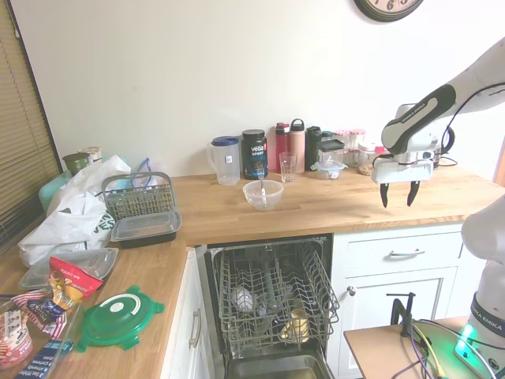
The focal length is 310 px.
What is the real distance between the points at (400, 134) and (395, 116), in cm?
16.1
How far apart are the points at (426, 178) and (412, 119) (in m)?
0.322
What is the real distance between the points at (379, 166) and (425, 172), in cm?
16.4
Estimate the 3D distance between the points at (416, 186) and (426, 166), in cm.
7.4
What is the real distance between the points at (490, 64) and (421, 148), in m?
0.287
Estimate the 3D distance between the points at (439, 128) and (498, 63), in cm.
26.1
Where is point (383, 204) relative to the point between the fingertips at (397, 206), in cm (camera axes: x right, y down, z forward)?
-5.0, -0.9, -0.7
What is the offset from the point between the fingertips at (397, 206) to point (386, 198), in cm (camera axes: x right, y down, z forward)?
-5.0, -2.8, -2.7
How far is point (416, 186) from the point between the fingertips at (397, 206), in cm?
9.1
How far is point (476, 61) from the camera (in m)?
0.677
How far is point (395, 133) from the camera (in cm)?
86.0
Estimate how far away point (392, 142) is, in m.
0.873
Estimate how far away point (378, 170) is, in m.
1.019
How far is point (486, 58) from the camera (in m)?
0.646
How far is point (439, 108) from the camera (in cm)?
73.2
